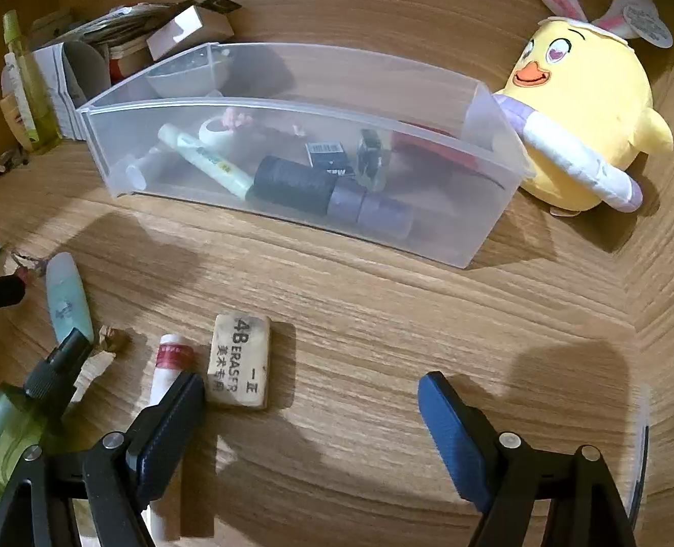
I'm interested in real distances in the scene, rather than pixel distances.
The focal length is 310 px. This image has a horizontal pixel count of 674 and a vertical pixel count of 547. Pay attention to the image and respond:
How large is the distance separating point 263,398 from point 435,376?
65mm

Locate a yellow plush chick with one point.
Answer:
(585, 105)

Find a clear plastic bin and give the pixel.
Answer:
(295, 105)

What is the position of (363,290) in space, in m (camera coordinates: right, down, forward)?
(0.013, 0.008, 0.156)

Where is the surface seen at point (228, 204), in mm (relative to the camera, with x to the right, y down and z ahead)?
(-66, -43, 182)

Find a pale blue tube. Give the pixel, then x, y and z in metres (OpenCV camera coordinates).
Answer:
(68, 301), at (-0.137, 0.012, 0.117)

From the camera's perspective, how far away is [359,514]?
9.1 cm

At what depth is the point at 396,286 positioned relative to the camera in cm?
15.9

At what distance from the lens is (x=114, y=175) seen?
0.177 m

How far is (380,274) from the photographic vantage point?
0.535 ft

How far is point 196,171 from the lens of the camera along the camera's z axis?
16.4 cm

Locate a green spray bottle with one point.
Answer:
(13, 425)

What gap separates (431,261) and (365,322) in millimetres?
58

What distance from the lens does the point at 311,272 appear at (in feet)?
0.523

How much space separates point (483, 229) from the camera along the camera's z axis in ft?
0.476

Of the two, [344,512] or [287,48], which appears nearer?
[344,512]

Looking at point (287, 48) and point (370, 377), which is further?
point (287, 48)

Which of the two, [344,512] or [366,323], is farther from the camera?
[366,323]

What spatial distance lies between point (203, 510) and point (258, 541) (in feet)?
0.078

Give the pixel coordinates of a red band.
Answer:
(175, 355)

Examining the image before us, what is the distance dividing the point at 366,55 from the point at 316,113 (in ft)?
0.512

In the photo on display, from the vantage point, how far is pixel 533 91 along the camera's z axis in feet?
0.553
